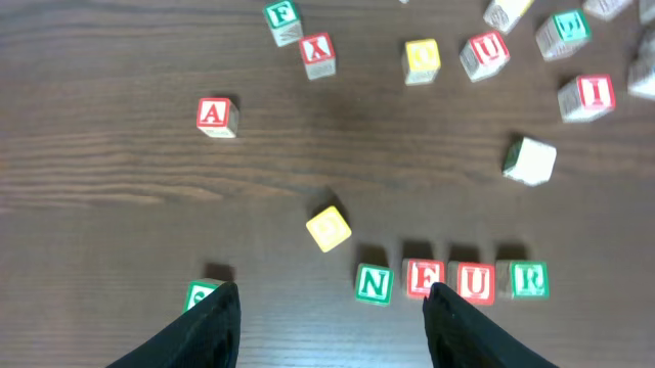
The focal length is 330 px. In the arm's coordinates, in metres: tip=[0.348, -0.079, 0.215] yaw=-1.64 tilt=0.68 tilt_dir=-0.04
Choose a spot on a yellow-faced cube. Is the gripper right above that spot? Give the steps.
Yellow-faced cube: at (329, 228)
Where the gripper would land: (333, 272)
Error right in the image ≈ -0.004 m
Error up in the image ≈ 0.038 m
Image right, in the arm's axes = (cos(yaw), sin(yaw)) = (cos(-1.64), sin(-1.64)) = (-0.069, -0.998)
Image up, in the arm's axes = (-sin(yaw), cos(yaw)) = (0.998, -0.069)
Move = error right · image right + error up · image up = -0.004 · (-0.069, -0.998) + 0.038 · (0.998, -0.069) = (0.038, 0.001) m
Goal = tip + move = (0.348, -0.079) + (0.038, 0.001) = (0.386, -0.078) m
Length of the move = √(0.038² + 0.001²) = 0.038 m
Lined up (within 0.02 m)? 0.038 ≥ 0.02, so no
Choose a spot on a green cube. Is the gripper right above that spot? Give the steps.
Green cube: at (201, 286)
Where the gripper would land: (333, 272)
Error right in the image ≈ -0.113 m
Error up in the image ≈ -0.013 m
Image right, in the arm's axes = (cos(yaw), sin(yaw)) = (cos(-1.64), sin(-1.64)) = (-0.069, -0.998)
Image up, in the arm's axes = (-sin(yaw), cos(yaw)) = (0.998, -0.069)
Move = error right · image right + error up · image up = -0.113 · (-0.069, -0.998) + (-0.013) · (0.998, -0.069) = (-0.005, 0.114) m
Goal = tip + move = (0.348, -0.079) + (-0.005, 0.114) = (0.343, 0.035) m
Length of the move = √((-0.005)² + 0.114²) = 0.114 m
Lined up (within 0.02 m)? 0.114 ≥ 0.02, so no
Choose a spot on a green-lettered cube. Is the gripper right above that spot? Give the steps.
Green-lettered cube: at (374, 284)
Where the gripper would land: (333, 272)
Error right in the image ≈ 0.035 m
Error up in the image ≈ -0.009 m
Image right, in the arm's axes = (cos(yaw), sin(yaw)) = (cos(-1.64), sin(-1.64)) = (-0.069, -0.998)
Image up, in the arm's axes = (-sin(yaw), cos(yaw)) = (0.998, -0.069)
Move = error right · image right + error up · image up = 0.035 · (-0.069, -0.998) + (-0.009) · (0.998, -0.069) = (-0.011, -0.034) m
Goal = tip + move = (0.348, -0.079) + (-0.011, -0.034) = (0.337, -0.113) m
Length of the move = √((-0.011)² + (-0.034)²) = 0.036 m
Lined up (within 0.02 m)? 0.036 ≥ 0.02, so no
